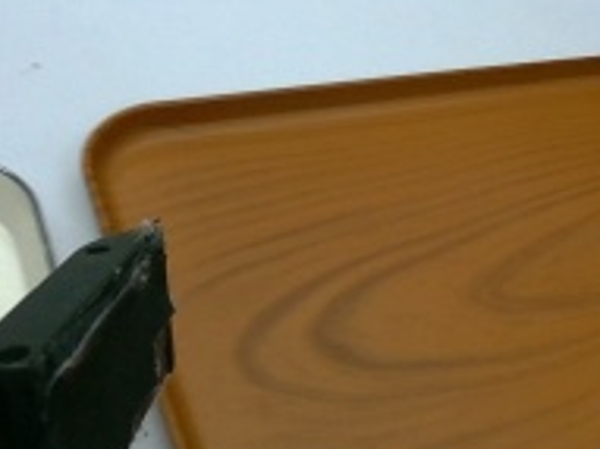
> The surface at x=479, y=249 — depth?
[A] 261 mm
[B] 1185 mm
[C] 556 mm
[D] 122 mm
[A] 261 mm
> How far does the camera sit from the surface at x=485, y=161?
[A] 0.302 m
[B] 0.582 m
[A] 0.302 m
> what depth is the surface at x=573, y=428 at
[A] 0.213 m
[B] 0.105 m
[A] 0.213 m
